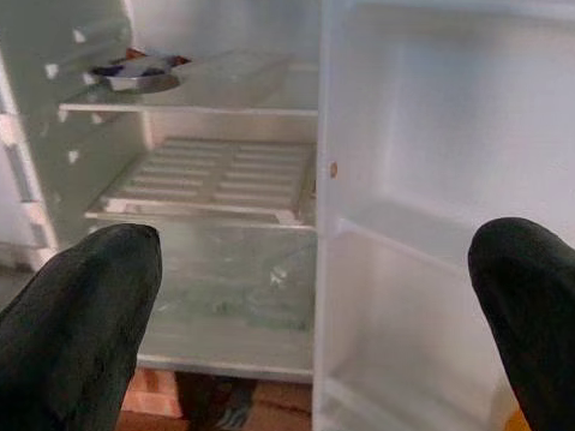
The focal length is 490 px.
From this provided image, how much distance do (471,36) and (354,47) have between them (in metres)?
0.089

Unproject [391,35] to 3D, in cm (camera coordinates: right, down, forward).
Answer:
(8.2, -14.1, 38.1)

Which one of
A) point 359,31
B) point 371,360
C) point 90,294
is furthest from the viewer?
point 371,360

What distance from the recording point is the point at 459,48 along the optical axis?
37.9cm

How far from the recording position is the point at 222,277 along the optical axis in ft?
2.658

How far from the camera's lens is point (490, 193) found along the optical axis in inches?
16.38

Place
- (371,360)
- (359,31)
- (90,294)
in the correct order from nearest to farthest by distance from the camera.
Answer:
(90,294) → (359,31) → (371,360)

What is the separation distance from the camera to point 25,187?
2.031ft

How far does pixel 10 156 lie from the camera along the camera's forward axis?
596 mm

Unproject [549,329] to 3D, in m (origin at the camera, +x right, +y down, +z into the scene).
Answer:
(0.041, 0.018, 0.076)

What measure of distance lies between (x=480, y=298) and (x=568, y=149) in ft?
1.050

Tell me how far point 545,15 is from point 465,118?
0.346ft

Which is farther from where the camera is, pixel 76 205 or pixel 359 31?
pixel 76 205

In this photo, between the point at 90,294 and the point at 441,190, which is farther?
the point at 441,190

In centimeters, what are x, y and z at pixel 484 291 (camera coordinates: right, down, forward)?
(3.8, 1.5, 9.5)

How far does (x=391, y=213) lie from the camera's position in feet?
1.478

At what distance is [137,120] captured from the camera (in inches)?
35.10

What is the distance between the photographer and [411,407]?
0.545 meters

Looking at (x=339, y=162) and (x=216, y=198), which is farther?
(x=216, y=198)

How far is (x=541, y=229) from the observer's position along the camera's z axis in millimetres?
91

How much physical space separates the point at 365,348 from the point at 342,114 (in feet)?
1.061

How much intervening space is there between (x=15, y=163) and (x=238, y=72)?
1.092 ft

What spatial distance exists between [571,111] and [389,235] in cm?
16.6
